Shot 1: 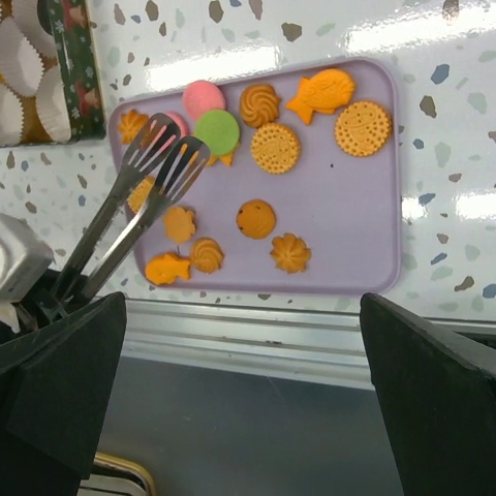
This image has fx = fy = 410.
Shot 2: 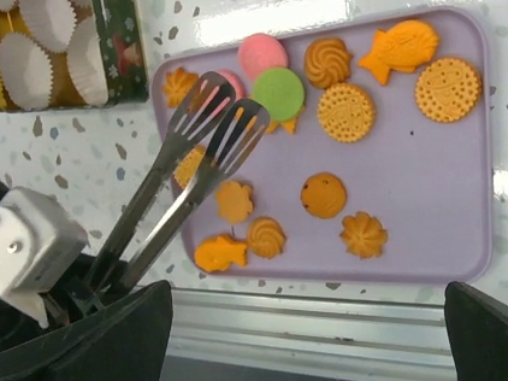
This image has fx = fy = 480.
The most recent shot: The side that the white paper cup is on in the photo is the left.
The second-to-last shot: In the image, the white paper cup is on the left.
